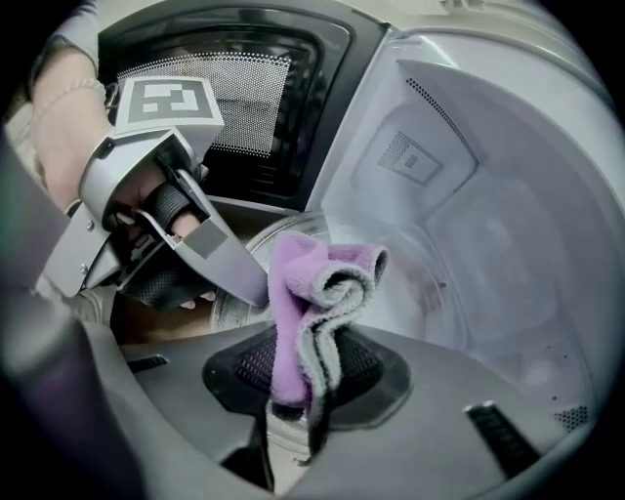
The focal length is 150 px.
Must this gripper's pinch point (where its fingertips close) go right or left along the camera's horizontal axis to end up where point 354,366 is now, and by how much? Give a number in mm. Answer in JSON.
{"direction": "right", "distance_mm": 33}

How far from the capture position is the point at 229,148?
143 millimetres

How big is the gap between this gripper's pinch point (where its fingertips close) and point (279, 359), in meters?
0.03

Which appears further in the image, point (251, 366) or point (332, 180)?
point (332, 180)

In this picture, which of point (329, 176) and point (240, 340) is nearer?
point (240, 340)

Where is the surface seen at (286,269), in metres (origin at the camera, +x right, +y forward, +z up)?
(-0.018, 0.101, -0.014)

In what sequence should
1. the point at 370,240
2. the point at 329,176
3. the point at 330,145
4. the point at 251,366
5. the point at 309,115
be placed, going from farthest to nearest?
the point at 370,240 → the point at 329,176 → the point at 330,145 → the point at 309,115 → the point at 251,366

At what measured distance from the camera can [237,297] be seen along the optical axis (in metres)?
0.09

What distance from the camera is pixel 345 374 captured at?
87 mm

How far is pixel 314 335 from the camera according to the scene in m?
0.09

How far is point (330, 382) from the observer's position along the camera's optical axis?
0.08 metres

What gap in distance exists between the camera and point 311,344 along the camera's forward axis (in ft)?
0.29

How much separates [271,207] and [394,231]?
0.20 metres

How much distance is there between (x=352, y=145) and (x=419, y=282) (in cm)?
20.8

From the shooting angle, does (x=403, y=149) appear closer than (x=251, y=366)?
No

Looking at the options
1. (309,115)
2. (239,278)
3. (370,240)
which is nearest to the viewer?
(239,278)

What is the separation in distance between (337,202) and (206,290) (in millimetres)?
178

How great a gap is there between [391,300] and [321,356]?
4.58 inches

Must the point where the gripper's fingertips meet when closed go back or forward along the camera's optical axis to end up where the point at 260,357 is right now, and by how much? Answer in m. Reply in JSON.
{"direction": "back", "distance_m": 0.032}

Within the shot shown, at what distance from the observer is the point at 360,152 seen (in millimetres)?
140

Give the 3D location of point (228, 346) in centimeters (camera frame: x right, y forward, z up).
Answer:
(-4.3, 6.1, -5.0)

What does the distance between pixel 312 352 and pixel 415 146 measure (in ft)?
0.89

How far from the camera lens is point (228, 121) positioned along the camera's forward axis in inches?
4.60

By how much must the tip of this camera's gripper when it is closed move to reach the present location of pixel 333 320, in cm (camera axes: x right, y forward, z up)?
(2.0, -1.9, 0.8)

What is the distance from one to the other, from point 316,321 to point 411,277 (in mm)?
176

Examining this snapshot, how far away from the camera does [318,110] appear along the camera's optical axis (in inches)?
4.28

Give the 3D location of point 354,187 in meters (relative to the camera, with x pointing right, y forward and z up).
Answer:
(0.058, 0.191, 0.084)
